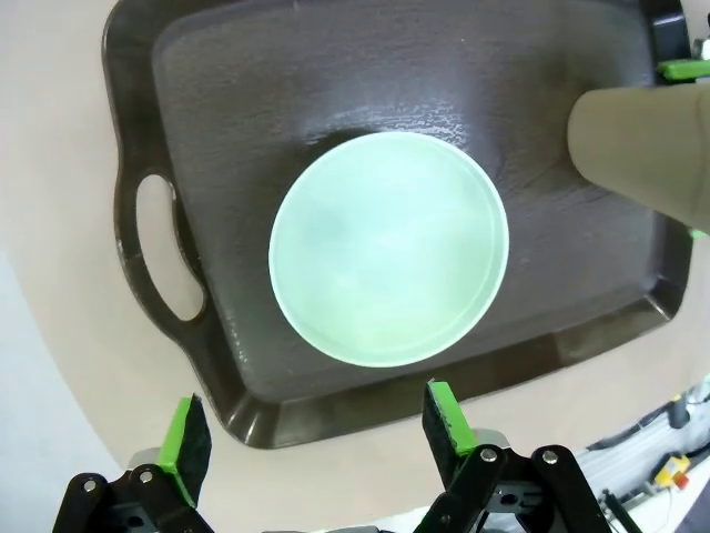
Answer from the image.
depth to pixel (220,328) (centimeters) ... 24.3
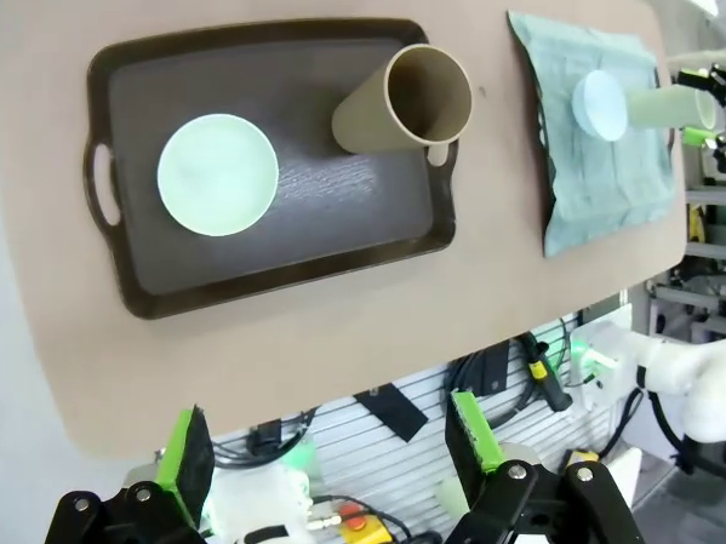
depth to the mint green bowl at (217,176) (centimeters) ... 42.8
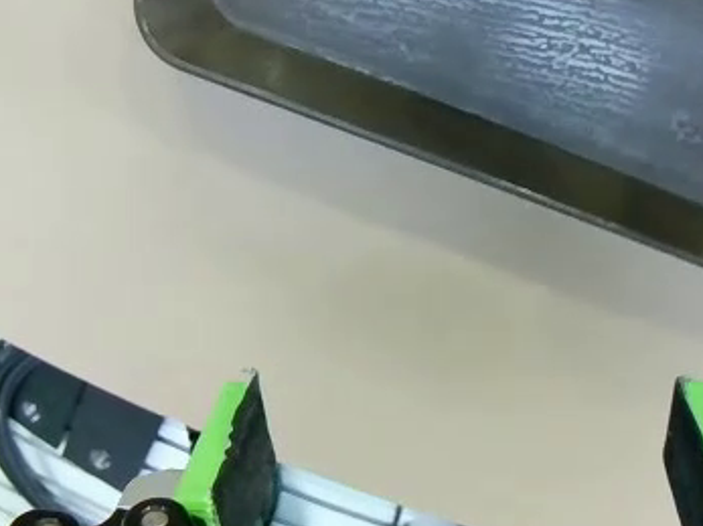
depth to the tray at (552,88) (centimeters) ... 26.0
